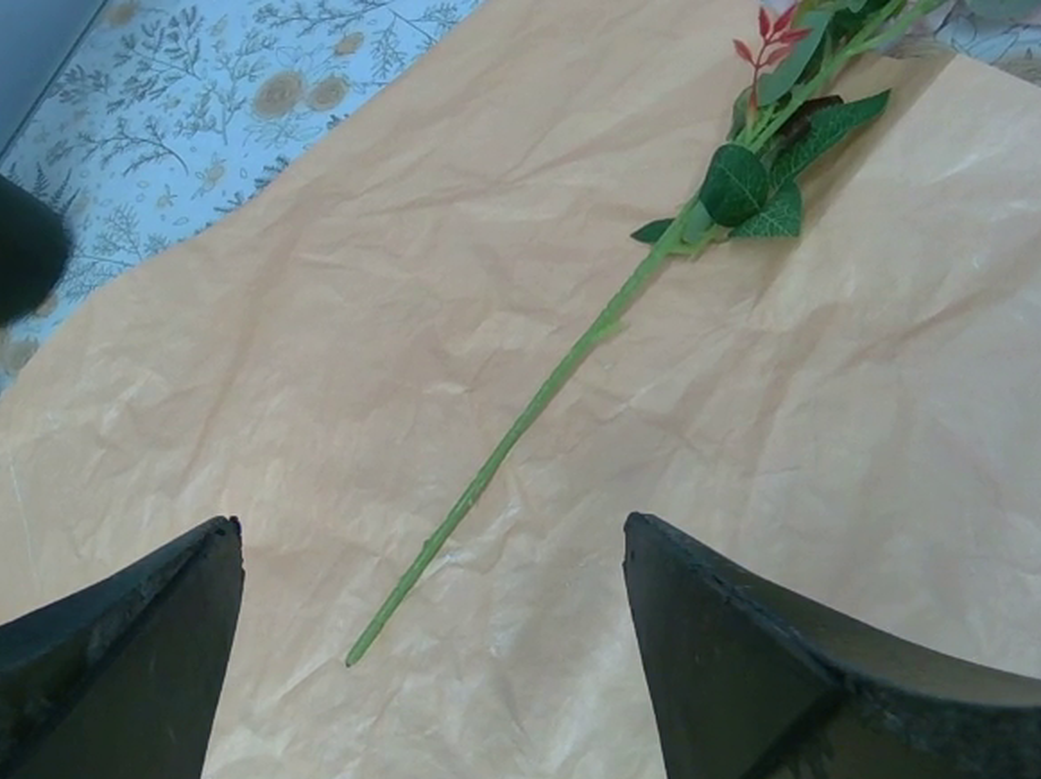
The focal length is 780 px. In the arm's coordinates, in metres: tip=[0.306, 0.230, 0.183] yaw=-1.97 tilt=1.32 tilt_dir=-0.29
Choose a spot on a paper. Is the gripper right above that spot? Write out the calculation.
Paper: at (878, 398)
Where the gripper would land: (612, 656)
Offset right in the picture ~ 0.105 m
Offset up in the picture ~ 0.079 m
Picture right, in the arm's axes = (cos(yaw), sin(yaw)) = (cos(-1.97), sin(-1.97)) = (-0.389, -0.921)
Picture up, in the arm's axes = (-sin(yaw), cos(yaw)) = (0.921, -0.389)
Move = offset right * picture right + offset up * picture up = 0.105 * (-0.389, -0.921) + 0.079 * (0.921, -0.389) = (0.032, -0.127) m
New position = tip + move = (0.306, 0.230) + (0.032, -0.127) = (0.338, 0.103) m
Distance to move = sqrt(0.032**2 + (-0.127)**2) = 0.131 m
Lined up (within 0.02 m)? 0.131 >= 0.02, so no
